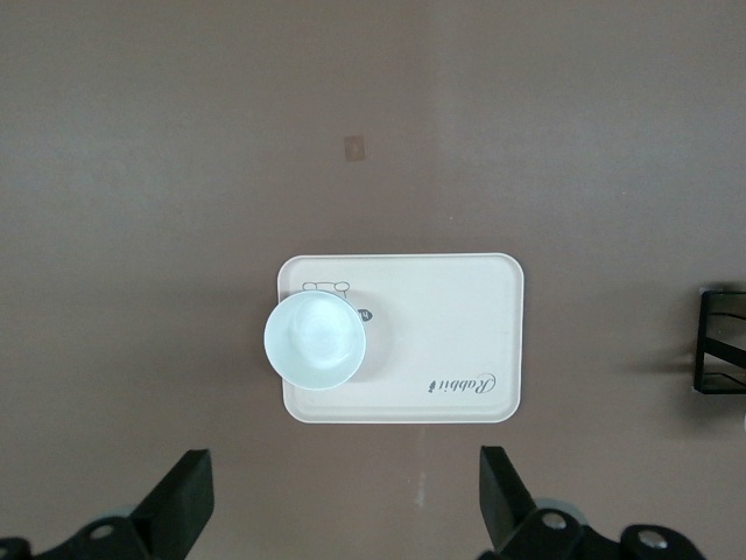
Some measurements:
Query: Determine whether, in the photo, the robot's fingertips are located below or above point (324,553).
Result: In the photo, the robot's fingertips are above point (324,553).
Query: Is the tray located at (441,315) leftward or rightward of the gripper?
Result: Aligning the TCP with the tray located at (441,315) requires a shift to the right.
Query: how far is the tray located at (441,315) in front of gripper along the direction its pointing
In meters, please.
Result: The gripper's remaining advance to be level with the tray located at (441,315) is 0.408 m.
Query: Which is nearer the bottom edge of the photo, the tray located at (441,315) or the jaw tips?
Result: The jaw tips are closer to the bottom edge than the tray located at (441,315).
